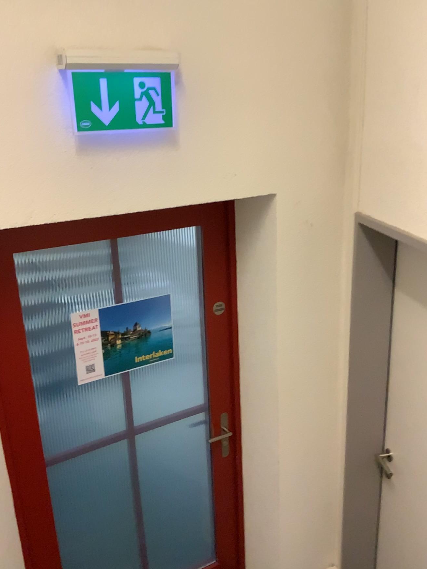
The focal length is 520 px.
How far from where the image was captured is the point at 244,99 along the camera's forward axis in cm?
172

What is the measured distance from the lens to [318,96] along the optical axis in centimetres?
187

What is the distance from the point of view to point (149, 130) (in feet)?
5.12

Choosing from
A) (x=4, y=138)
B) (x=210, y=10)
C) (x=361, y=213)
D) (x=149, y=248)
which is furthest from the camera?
(x=149, y=248)

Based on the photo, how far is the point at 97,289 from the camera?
205 centimetres

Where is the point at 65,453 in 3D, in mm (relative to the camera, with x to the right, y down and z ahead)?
(-589, 674, 2088)

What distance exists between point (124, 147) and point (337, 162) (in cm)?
85

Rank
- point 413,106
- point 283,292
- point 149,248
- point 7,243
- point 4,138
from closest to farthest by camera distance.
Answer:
point 4,138
point 413,106
point 7,243
point 283,292
point 149,248

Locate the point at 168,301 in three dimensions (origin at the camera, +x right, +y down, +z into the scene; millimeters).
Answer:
(-197, 76, 2288)

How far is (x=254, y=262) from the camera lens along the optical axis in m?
2.11

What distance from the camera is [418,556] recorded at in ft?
6.39

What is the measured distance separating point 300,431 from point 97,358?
0.91m

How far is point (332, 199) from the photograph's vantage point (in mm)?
2013

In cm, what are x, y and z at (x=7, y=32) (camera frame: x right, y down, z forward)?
(-53, -64, 132)

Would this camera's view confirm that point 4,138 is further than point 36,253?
No

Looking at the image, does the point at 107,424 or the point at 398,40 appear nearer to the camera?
the point at 398,40

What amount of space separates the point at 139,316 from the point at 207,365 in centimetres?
45

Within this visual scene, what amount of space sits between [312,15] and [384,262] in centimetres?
91

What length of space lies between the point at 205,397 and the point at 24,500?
85cm

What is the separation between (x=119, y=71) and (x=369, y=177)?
91 cm

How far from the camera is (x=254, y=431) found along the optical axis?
2.38 metres

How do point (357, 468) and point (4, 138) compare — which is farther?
point (357, 468)

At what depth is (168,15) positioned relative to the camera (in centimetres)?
152
